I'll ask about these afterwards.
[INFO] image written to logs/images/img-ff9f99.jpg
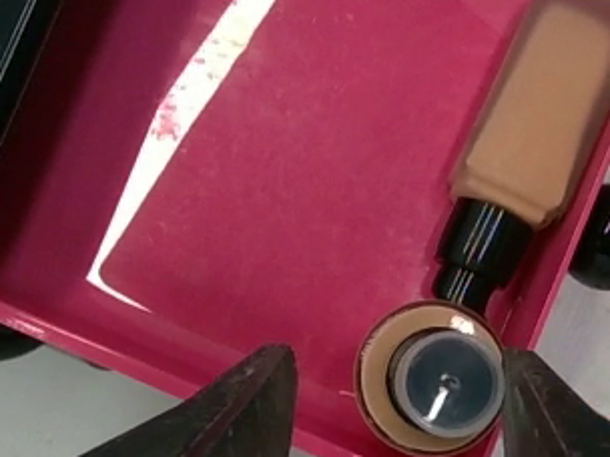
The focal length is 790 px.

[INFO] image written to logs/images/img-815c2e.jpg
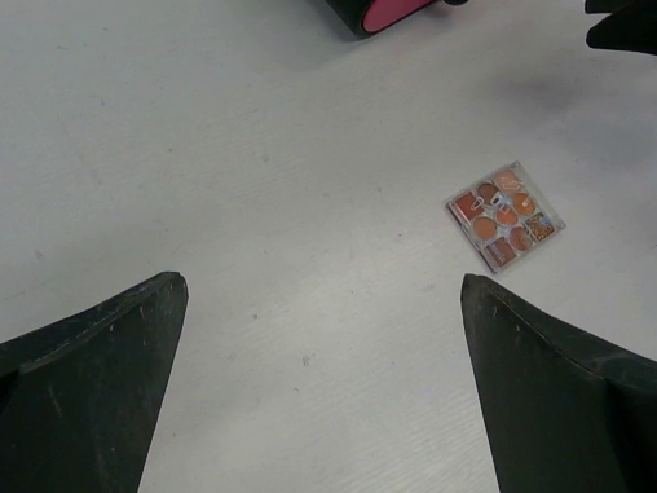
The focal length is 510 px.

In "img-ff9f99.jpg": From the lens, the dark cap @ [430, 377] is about 17 cm away.
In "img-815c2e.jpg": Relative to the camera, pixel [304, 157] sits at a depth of 39 cm.
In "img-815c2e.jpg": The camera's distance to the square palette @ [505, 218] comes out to 39 cm.
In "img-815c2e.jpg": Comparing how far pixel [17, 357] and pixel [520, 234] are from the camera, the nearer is pixel [17, 357].
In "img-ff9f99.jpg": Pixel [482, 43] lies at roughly 24 cm from the camera.
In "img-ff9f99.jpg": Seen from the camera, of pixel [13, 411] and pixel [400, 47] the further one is pixel [13, 411].
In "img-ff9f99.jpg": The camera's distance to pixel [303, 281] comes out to 24 cm.
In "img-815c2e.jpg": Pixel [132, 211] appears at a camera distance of 36 cm.
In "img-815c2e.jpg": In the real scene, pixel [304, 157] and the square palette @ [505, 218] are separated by 16 cm, point to point.
